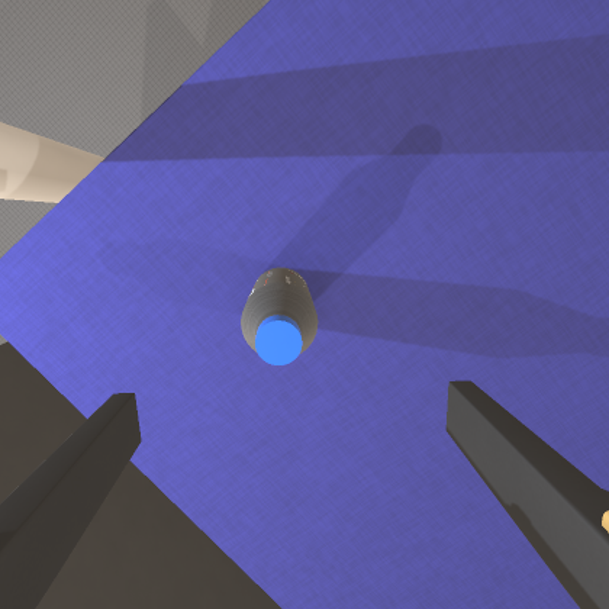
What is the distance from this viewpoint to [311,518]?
42.7 cm

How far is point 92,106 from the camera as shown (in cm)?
106.6

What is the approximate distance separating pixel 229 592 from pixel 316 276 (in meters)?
0.74

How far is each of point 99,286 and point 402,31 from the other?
38.1cm

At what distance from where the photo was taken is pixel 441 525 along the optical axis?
0.44 m

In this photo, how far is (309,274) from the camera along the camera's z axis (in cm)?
35.5

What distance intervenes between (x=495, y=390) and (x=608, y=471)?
0.17 metres

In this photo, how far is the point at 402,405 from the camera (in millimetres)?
397

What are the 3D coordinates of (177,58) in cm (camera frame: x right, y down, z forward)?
(-41.4, -80.5, 104.9)

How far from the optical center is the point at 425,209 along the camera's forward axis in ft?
1.13

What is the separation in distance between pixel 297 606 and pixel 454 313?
40.9 centimetres

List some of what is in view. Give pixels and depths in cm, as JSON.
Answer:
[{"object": "bottle", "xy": [280, 305], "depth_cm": 24.1}]

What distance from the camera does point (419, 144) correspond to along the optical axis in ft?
1.08

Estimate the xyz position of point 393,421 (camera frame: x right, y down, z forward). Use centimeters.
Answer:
(9.7, 12.6, 40.1)

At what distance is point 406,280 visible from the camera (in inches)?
14.27
